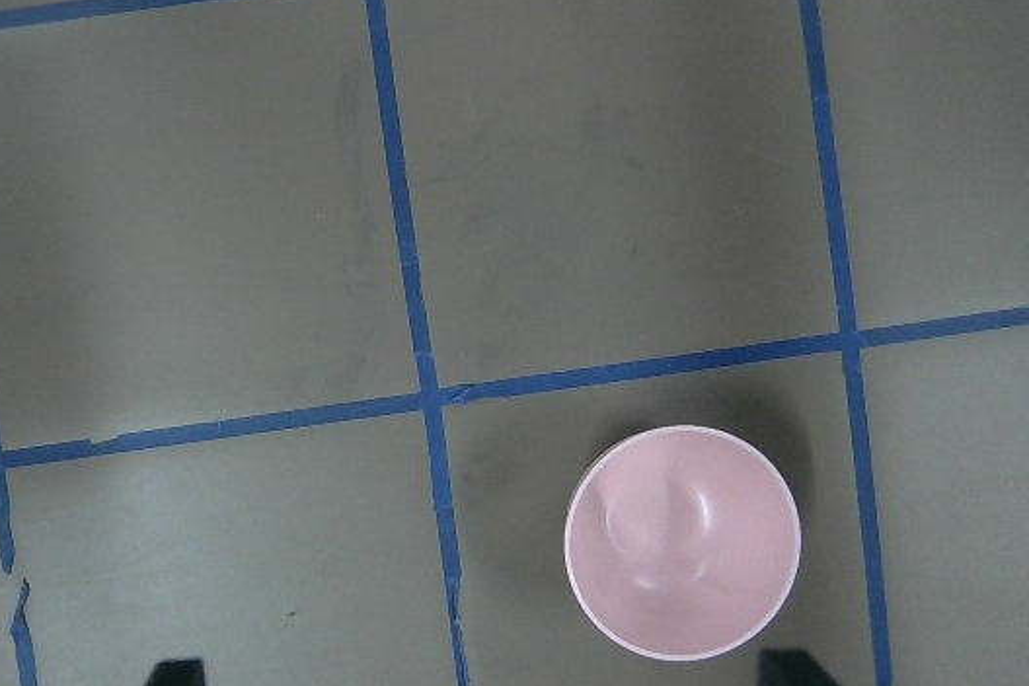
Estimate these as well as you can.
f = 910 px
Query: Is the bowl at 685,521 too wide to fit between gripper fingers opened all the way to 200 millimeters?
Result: No.
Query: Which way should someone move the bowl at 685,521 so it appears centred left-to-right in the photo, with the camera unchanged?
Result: Left.
